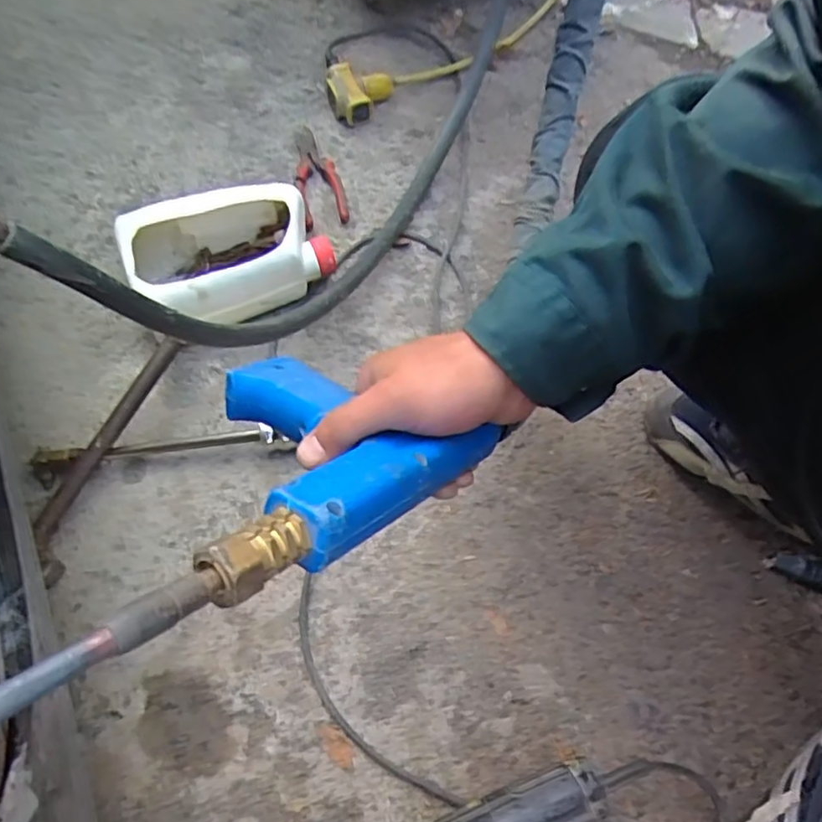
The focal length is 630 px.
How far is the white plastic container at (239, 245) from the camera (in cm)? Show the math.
Edge pixels: (129, 286), (326, 236)
Actual size across the view ≈ 24.4 cm
Size in pixels = √((326 - 129)² + (286 - 236)²) = 203 px
Depth = focal length × actual size / size in pixels = 630 × 24.4 / 203 = 75.7 cm
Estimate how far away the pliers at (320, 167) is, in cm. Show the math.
Edge pixels: (301, 127), (346, 224)
Actual size across the view ≈ 14.5 cm
Size in pixels = √((346 - 301)² + (224 - 127)²) = 107 px
Depth = focal length × actual size / size in pixels = 630 × 14.5 / 107 = 85.4 cm
